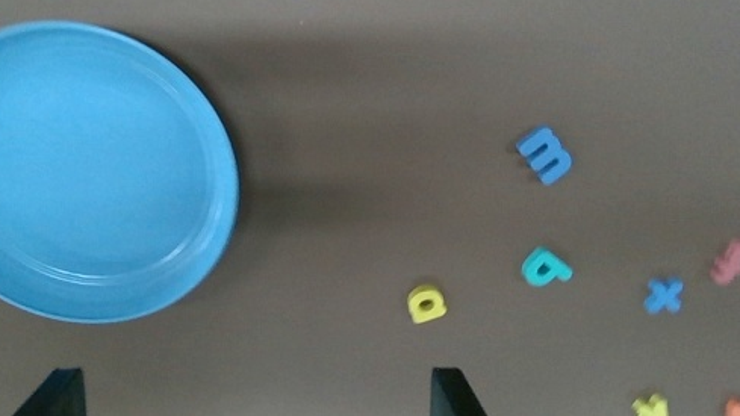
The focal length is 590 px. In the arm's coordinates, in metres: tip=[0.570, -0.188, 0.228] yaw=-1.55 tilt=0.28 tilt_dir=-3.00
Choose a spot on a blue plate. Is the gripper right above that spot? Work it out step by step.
Blue plate: pixel (71, 161)
Where the gripper would land: (266, 129)
Gap right in the picture ≈ -0.125 m
Gap up in the picture ≈ -0.014 m
Picture right, in the arm's axes = (cos(yaw), sin(yaw)) = (cos(-1.55), sin(-1.55)) = (0.021, -1.000)
Picture up, in the arm's axes = (-sin(yaw), cos(yaw)) = (1.000, 0.021)
Move = gap right * picture right + gap up * picture up = -0.125 * (0.021, -1.000) + (-0.014) * (1.000, 0.021) = (-0.017, 0.125) m
New position = tip + move = (0.570, -0.188) + (-0.017, 0.125) = (0.553, -0.063) m
Distance to move = sqrt((-0.017)^2 + 0.125^2) = 0.126 m
Lined up (within 0.02 m)? 0.126 >= 0.02, so no
